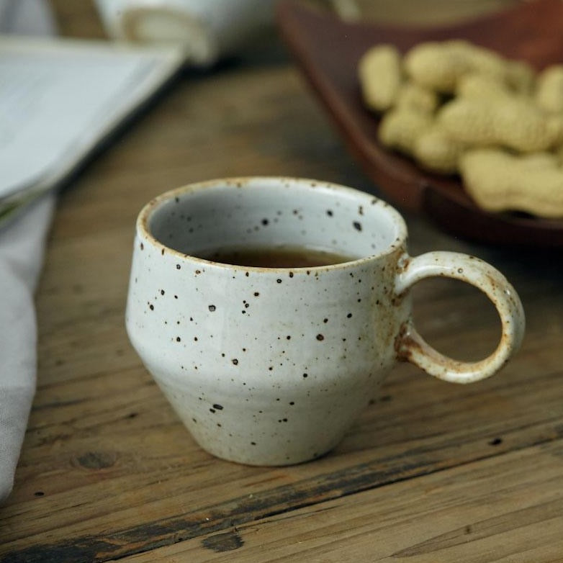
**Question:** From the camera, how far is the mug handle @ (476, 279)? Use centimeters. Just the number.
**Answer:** 40.0

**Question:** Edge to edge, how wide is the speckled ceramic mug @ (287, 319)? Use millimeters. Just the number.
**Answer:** 115

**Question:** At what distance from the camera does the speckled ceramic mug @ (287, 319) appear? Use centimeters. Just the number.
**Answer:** 39.2

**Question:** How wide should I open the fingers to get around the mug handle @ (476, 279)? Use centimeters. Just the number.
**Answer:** 3.7

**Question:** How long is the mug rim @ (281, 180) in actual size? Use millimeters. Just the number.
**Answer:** 83

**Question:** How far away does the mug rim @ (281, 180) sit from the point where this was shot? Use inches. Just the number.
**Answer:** 17.7

